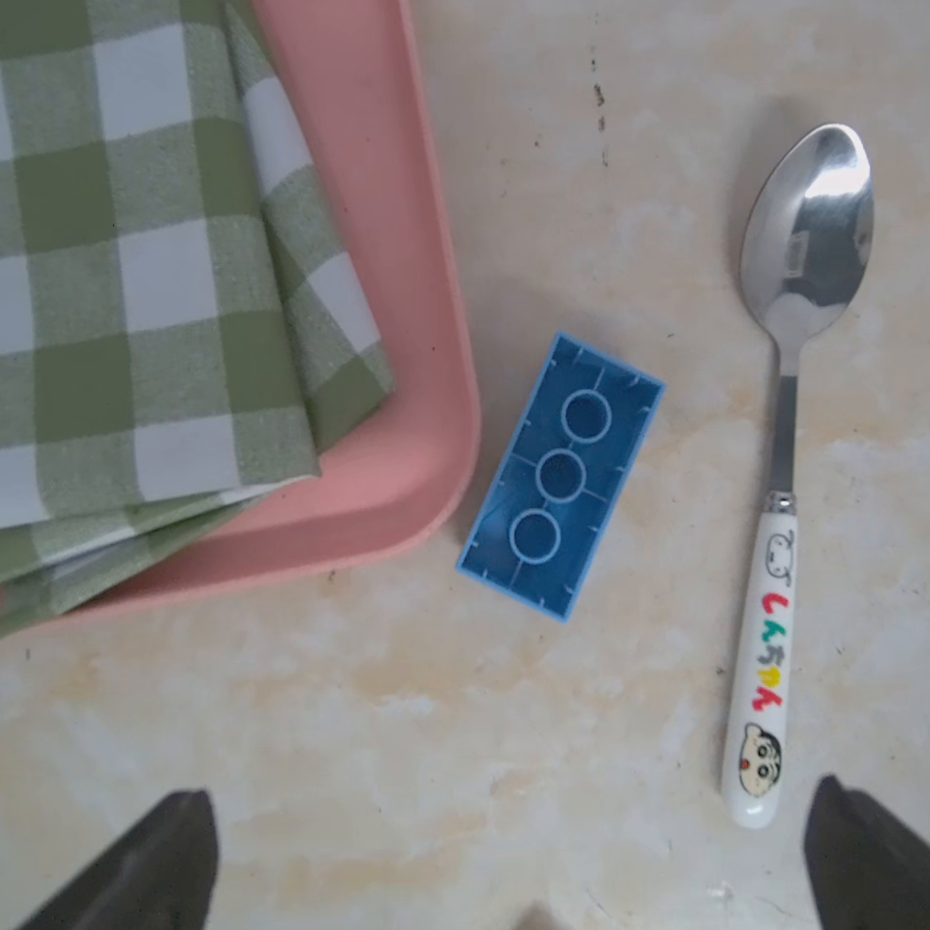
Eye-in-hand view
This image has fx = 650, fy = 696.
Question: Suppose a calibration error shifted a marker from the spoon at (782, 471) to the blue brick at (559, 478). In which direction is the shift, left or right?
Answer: left

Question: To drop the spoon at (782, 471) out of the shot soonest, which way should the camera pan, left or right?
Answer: left

